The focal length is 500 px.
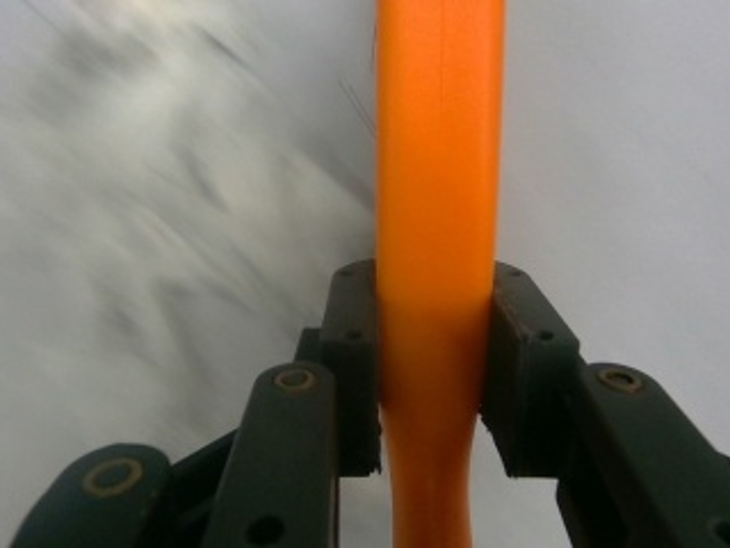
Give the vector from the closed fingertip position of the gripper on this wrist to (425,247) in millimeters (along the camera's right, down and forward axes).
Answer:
(-2, -11, -25)

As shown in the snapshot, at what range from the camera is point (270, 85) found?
0.165 metres

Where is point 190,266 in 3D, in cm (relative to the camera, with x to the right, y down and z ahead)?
(-5.6, -0.3, 16.1)

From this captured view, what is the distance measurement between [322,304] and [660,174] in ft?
0.390

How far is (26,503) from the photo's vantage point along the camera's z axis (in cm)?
16.2

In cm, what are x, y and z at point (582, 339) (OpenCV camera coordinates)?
(7.1, 2.1, 15.8)

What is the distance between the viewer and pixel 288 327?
0.161m

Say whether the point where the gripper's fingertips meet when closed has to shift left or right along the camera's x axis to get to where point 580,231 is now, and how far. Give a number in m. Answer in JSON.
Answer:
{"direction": "right", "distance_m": 0.058}

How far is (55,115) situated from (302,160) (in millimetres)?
84

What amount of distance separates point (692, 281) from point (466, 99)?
0.123 m

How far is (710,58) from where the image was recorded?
0.160 meters

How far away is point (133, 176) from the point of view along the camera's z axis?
165mm

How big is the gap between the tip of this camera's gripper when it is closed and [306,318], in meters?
0.059

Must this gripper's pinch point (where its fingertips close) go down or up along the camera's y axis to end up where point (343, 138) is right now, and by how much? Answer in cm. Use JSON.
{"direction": "up", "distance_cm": 5.1}

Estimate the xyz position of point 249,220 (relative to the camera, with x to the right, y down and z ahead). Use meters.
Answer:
(-0.037, -0.017, 0.161)

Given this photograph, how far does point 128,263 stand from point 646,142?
174 mm

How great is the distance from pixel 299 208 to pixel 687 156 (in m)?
0.129

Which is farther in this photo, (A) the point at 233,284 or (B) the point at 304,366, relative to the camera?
(A) the point at 233,284

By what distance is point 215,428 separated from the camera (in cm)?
16.1

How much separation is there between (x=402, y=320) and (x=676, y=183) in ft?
0.408

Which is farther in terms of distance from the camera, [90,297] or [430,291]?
[90,297]

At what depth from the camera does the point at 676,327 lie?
15.8cm

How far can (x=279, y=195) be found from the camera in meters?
0.162

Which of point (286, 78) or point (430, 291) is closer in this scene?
point (430, 291)

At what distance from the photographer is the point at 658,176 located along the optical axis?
15.9 centimetres
